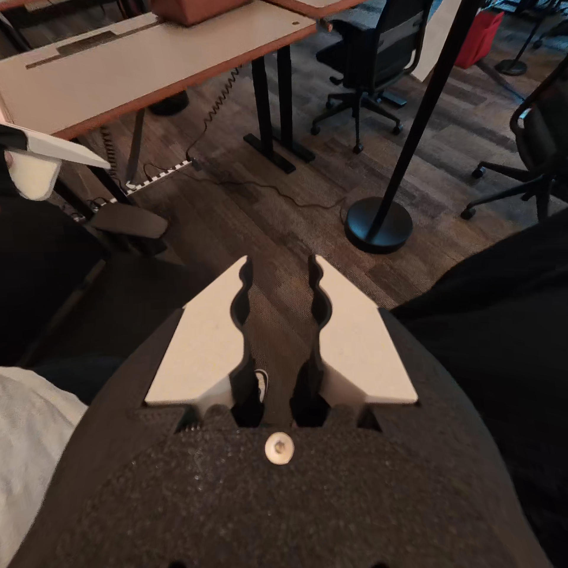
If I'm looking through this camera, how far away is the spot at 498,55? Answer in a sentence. In camera coordinates, the spot at 498,55 has a depth of 229.2 centimeters.
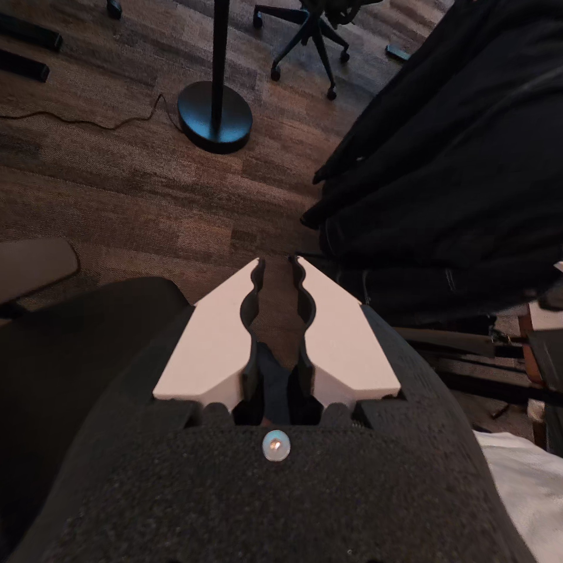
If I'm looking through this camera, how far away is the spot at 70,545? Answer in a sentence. In camera coordinates, the spot at 70,545 has a depth of 3.8 centimeters.
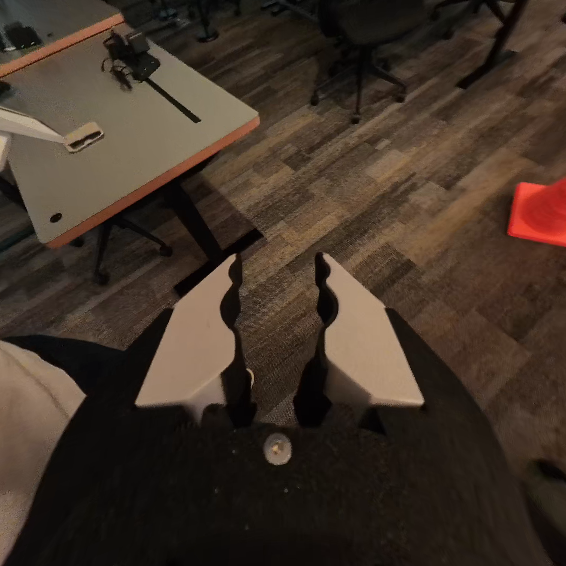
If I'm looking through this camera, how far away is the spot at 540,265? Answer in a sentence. In camera coordinates, the spot at 540,265 has a depth of 114.6 centimeters.
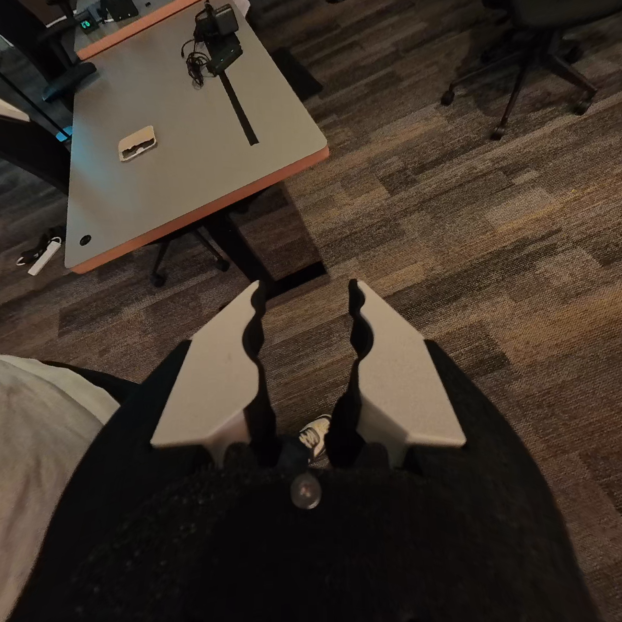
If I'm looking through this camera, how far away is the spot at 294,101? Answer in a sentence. In camera coordinates, the spot at 294,101 has a depth of 74.4 centimeters.
